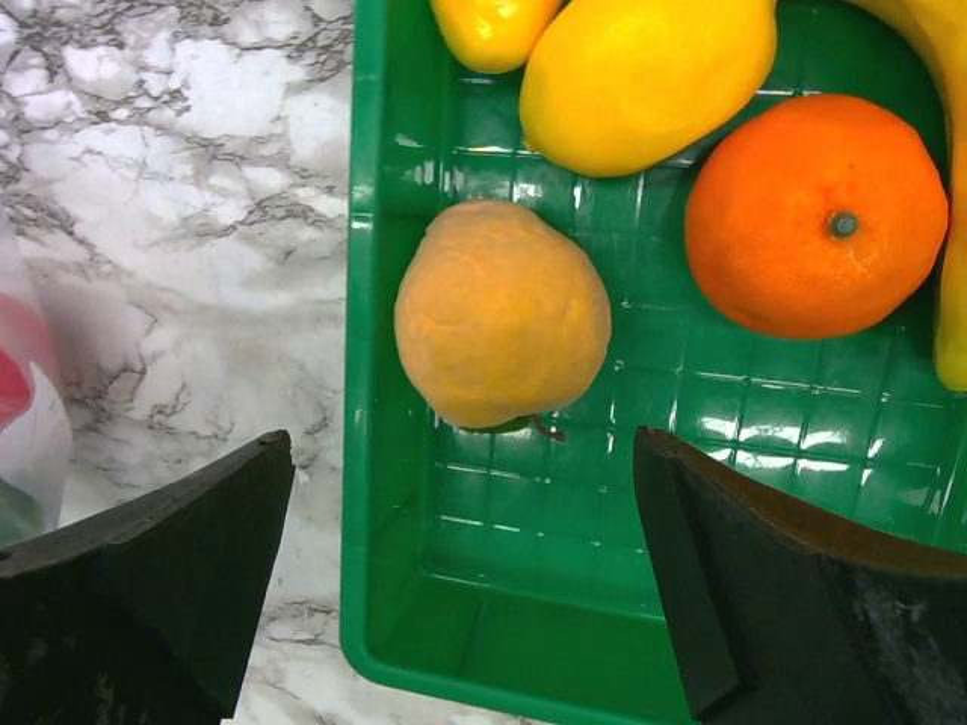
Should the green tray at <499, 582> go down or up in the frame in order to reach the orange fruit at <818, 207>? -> up
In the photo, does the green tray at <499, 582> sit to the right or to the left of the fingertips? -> right
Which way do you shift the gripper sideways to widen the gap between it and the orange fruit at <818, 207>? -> left
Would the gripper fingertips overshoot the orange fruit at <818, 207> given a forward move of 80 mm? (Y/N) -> Y.
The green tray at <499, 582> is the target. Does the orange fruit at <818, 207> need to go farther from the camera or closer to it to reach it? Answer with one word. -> farther
